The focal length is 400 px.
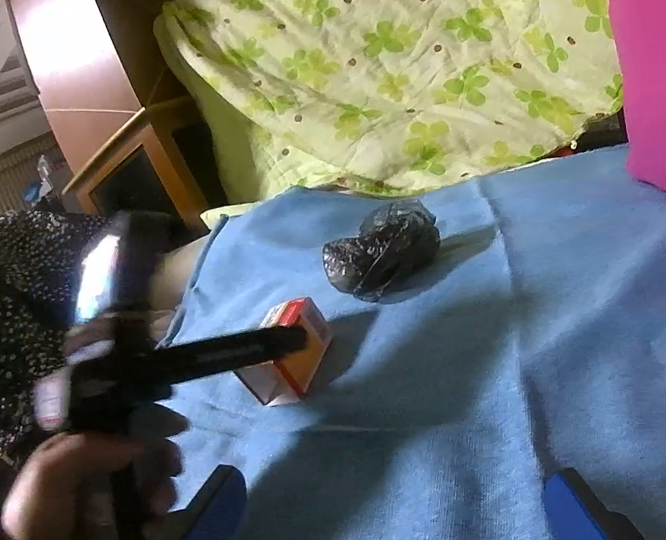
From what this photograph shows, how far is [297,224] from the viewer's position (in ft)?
2.108

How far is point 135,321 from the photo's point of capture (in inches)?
7.26

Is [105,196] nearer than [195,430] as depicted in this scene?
No

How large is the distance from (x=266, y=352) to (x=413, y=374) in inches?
4.02

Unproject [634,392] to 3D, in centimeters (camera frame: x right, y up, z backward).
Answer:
(15.3, -5.6, -15.5)

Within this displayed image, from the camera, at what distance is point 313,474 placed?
0.217 m

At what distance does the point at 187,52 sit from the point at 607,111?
98.5 cm

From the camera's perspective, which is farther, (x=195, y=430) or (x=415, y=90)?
(x=415, y=90)

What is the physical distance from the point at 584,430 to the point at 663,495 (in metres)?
0.053

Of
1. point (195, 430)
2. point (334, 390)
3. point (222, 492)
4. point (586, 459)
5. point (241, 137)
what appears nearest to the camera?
point (222, 492)

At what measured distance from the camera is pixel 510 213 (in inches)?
16.41

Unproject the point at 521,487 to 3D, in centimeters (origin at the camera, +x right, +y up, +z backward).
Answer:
(8.1, -9.3, -14.2)

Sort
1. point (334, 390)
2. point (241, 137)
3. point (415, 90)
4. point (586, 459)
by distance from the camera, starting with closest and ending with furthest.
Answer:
point (586, 459), point (334, 390), point (415, 90), point (241, 137)

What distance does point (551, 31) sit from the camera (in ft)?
1.980

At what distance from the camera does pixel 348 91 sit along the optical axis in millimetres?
882

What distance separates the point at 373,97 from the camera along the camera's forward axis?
86.4cm

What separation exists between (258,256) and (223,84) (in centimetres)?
55.4

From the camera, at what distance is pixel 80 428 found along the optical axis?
6.10 inches

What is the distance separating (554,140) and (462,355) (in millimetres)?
626

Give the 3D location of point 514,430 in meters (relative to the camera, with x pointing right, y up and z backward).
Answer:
(0.089, -0.077, -0.171)

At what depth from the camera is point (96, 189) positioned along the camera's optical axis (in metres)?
1.045

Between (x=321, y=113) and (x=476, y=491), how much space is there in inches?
32.73

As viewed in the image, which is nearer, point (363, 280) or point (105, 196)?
point (363, 280)
